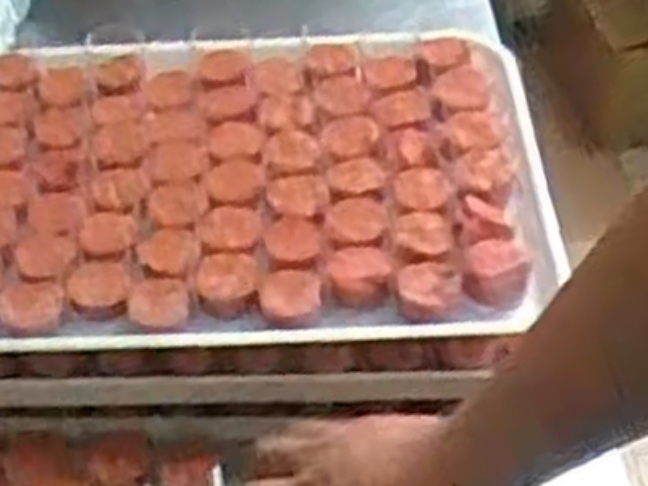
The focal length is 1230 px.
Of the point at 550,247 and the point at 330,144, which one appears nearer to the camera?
the point at 550,247

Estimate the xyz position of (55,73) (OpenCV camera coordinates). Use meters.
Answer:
(-0.202, -0.128, 0.922)

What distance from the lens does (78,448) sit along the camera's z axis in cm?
80.7

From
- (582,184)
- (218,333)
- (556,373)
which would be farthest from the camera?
(582,184)

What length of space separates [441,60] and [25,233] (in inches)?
13.04

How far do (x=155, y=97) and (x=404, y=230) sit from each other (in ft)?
0.758

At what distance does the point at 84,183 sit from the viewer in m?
0.840

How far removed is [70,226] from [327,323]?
19.2 cm

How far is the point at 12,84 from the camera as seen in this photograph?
915mm

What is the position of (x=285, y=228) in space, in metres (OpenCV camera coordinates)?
(-0.025, -0.010, 0.808)

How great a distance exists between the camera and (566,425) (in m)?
0.599

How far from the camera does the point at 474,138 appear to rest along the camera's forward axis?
870 mm

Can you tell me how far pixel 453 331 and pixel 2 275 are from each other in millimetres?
286

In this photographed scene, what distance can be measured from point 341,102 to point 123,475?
309mm

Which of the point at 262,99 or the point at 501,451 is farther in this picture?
the point at 262,99

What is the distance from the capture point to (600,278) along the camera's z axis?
581 mm

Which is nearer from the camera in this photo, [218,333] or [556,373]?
[556,373]

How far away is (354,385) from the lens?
2.571 ft

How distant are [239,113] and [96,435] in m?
0.250

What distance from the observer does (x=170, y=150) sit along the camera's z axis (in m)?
0.856

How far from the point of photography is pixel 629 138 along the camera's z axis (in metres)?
2.055

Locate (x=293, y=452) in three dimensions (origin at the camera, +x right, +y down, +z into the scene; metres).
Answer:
(-0.017, 0.116, 0.679)

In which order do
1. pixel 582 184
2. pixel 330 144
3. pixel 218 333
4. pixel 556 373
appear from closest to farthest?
1. pixel 556 373
2. pixel 218 333
3. pixel 330 144
4. pixel 582 184
